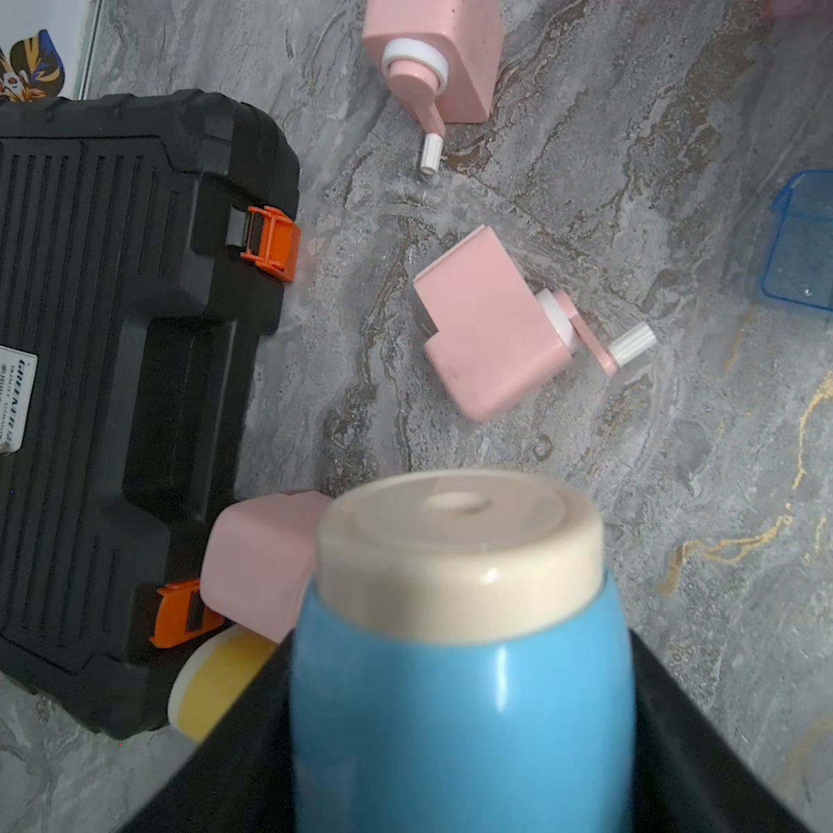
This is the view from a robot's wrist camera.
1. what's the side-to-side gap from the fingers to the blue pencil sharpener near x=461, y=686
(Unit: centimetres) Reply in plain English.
Measured left/right from the fingertips, the blue pencil sharpener near x=461, y=686 sits 0.1cm left.
